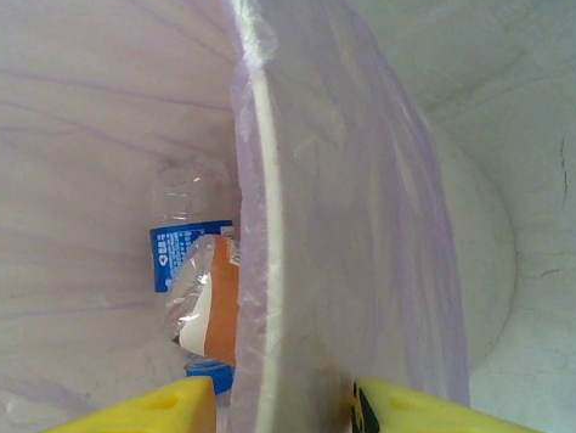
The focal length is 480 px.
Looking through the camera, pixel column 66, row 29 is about 234 millimeters away.
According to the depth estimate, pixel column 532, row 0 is 330 millimeters from the camera.
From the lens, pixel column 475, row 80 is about 347 millimeters away.
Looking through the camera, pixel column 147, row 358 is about 309 millimeters away.
